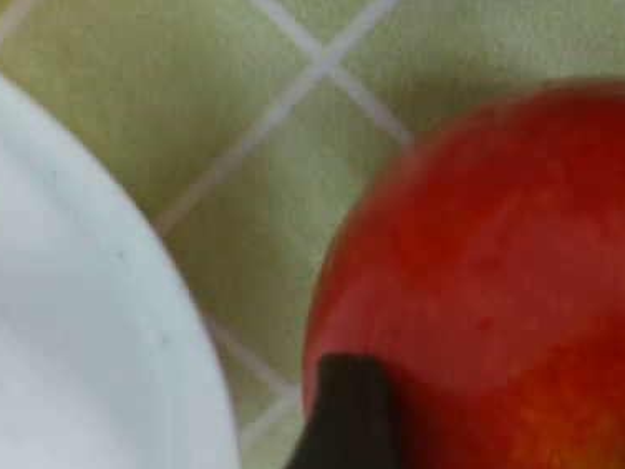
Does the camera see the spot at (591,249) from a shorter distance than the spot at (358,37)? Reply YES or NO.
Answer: YES
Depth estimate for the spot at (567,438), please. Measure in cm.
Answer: 10.0cm
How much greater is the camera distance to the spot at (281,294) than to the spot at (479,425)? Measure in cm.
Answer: 7.7cm
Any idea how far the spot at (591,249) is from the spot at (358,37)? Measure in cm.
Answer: 7.0cm
